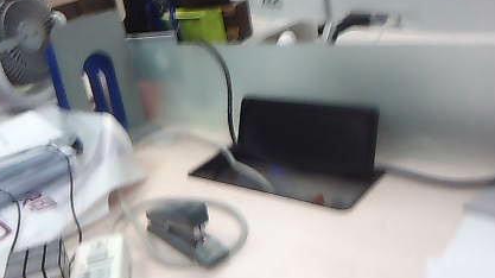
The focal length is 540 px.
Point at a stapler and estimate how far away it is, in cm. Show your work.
Location: (178, 223)
Endpoints: (160, 206), (229, 252)
Apparent size = sqrt((229 - 160)^2 + (252 - 206)^2) = 83 px
Real size ≈ 9.7 cm
Distance from the camera = focal length * real size / apparent size = 540 * 9.7 / 83 = 63.1 cm
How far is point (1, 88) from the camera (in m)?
1.055
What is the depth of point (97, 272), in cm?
55.3
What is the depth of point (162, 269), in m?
0.597
